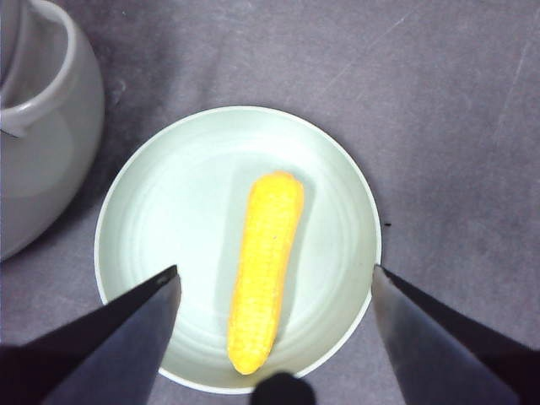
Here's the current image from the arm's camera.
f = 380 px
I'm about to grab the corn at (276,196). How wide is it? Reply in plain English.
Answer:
The width of the corn at (276,196) is 3.0 cm.
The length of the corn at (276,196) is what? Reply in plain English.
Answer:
Based on the photo, the length of the corn at (276,196) is estimated at 13.4 cm.
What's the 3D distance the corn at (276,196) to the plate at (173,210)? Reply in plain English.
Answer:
The segment joining the corn at (276,196) and the plate at (173,210) has a length of 8.8 cm.
